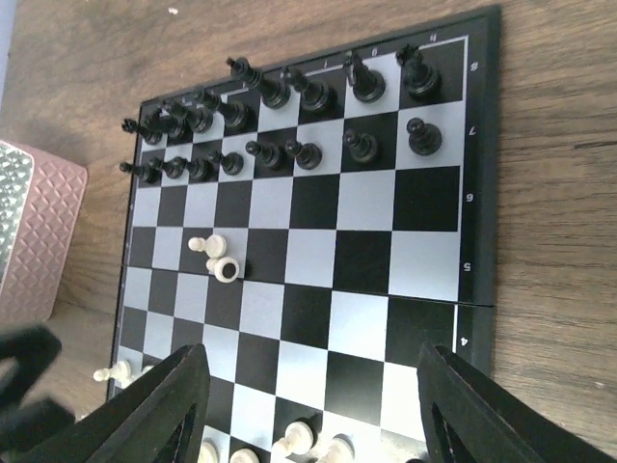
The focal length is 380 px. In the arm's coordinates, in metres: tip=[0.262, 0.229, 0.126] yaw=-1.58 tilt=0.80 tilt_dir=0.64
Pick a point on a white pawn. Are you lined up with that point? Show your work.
White pawn: at (299, 439)
Where the gripper would land, going straight down: (423, 335)
Error right in the image ≈ -0.064 m
Error up in the image ≈ -0.056 m
Image right, in the arm's axes = (cos(yaw), sin(yaw)) = (cos(-1.58), sin(-1.58)) = (-0.009, -1.000)
Image up, in the arm's axes = (-sin(yaw), cos(yaw)) = (1.000, -0.009)
Move = error right × image right + error up × image up = -0.064 × (-0.009, -1.000) + (-0.056) × (1.000, -0.009) = (-0.055, 0.065) m
New position = tip + move = (0.262, 0.229) + (-0.055, 0.065) = (0.207, 0.294) m
Distance to move = √((-0.055)² + 0.065²) = 0.085 m
Lined up (within 0.02 m)? 0.085 ≥ 0.02, so no
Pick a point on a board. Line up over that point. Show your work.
Board: at (367, 260)
Where the gripper would land, going straight down: (423, 335)
Error right in the image ≈ -0.026 m
Error up in the image ≈ 0.037 m
Image right, in the arm's axes = (cos(yaw), sin(yaw)) = (cos(-1.58), sin(-1.58)) = (-0.009, -1.000)
Image up, in the arm's axes = (-sin(yaw), cos(yaw)) = (1.000, -0.009)
Move = error right × image right + error up × image up = -0.026 × (-0.009, -1.000) + 0.037 × (1.000, -0.009) = (0.037, 0.026) m
New position = tip + move = (0.262, 0.229) + (0.037, 0.026) = (0.299, 0.255) m
Distance to move = √(0.037² + 0.026²) = 0.045 m
Lined up before the move (within 0.02 m)? 0.045 ≥ 0.02, so no
